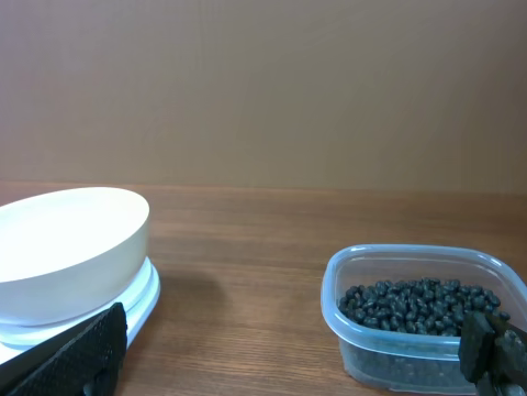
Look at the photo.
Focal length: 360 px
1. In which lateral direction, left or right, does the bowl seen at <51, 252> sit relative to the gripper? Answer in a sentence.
The lateral correction needed for the bowl seen at <51, 252> is to the left.
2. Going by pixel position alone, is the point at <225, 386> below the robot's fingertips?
Yes.
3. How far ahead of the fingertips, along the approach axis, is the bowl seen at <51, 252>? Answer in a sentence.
Ignoring sideways offset, the bowl seen at <51, 252> is ahead of the fingertips along the tool axis by 10 inches.
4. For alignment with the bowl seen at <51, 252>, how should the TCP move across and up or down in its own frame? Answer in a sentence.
Aligning the claw with the bowl seen at <51, 252> in gripper coordinates takes 11 inches left and 6 inches down.
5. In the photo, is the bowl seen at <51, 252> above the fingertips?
Yes.
